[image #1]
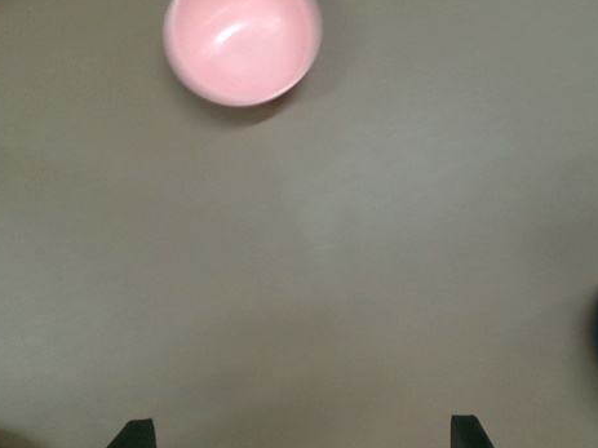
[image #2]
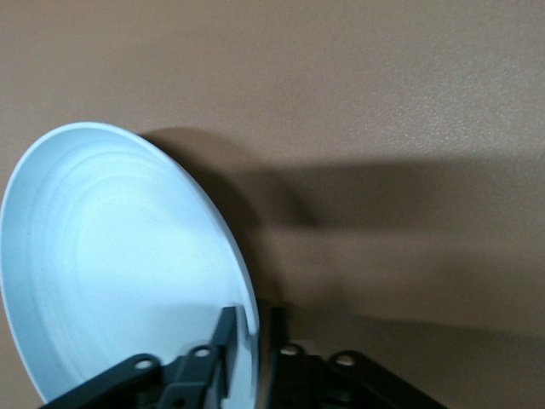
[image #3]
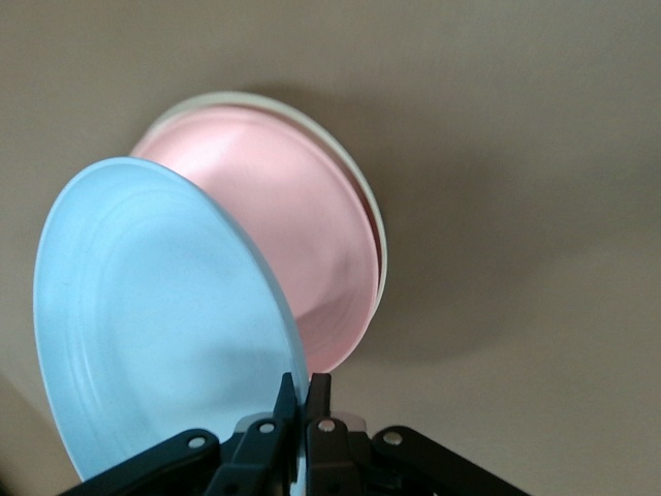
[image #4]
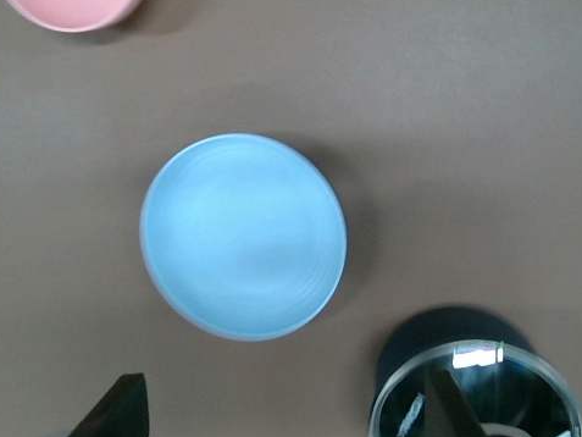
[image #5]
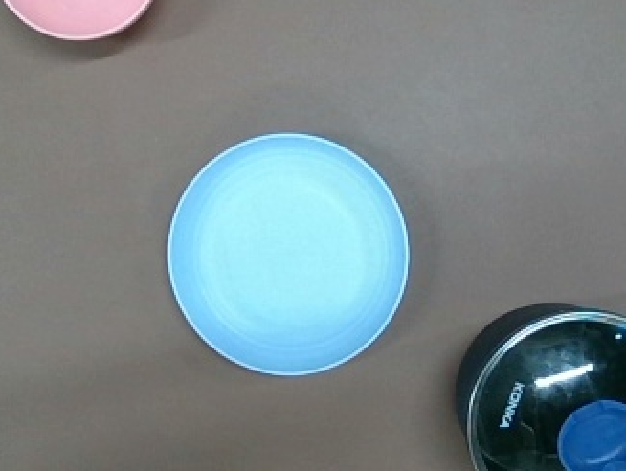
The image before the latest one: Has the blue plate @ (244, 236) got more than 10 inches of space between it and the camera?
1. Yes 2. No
1. Yes
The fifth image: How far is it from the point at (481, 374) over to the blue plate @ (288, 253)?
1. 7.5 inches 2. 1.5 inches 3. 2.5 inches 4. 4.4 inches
1. 7.5 inches
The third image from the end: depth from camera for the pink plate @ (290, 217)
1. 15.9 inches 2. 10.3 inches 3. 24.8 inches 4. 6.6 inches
2. 10.3 inches
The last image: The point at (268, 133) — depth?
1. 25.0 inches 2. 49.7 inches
1. 25.0 inches
